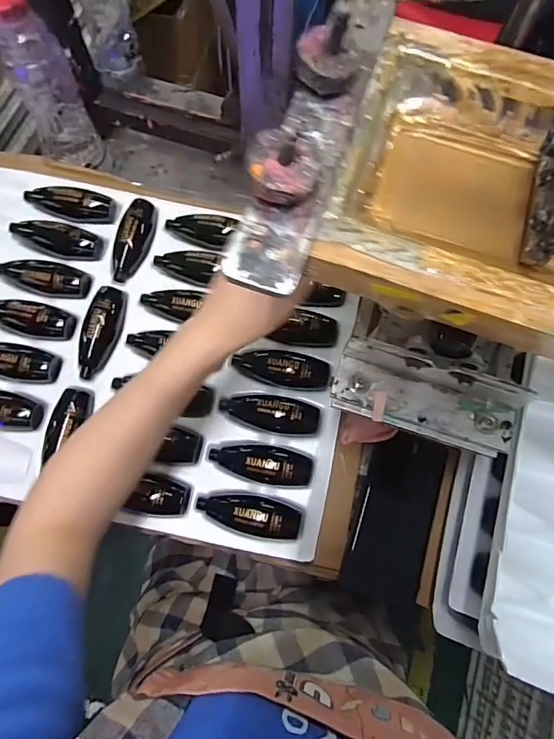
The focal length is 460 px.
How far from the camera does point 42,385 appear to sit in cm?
48.4

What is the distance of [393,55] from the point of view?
25.0 centimetres

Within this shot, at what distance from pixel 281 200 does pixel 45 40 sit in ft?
1.505

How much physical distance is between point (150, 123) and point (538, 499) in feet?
1.906

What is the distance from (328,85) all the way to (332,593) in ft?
1.951

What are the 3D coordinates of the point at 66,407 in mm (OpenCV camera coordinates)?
(-215, 39, 469)

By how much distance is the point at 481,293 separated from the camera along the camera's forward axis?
203 mm

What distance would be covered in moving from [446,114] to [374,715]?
1.152ft

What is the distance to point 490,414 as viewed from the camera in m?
0.349

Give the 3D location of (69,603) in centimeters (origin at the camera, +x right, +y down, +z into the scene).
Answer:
(-12.6, 14.1, 27.8)

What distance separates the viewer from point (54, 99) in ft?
1.700

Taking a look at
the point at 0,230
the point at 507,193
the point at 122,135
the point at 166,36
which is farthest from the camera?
the point at 166,36

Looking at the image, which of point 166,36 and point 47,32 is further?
point 166,36

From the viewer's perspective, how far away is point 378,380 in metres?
0.360

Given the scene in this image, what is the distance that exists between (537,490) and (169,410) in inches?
11.26

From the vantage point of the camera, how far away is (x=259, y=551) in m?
0.457

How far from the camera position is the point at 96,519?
34.1 centimetres

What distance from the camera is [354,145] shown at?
0.746 feet

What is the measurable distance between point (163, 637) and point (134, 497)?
25.6 cm

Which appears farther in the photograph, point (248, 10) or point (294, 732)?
point (248, 10)

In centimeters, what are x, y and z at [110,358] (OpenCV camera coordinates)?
(-18.0, -1.2, 49.7)

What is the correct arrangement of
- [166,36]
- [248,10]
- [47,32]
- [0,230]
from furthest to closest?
[166,36] → [0,230] → [47,32] → [248,10]

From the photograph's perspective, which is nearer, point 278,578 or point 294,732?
point 294,732
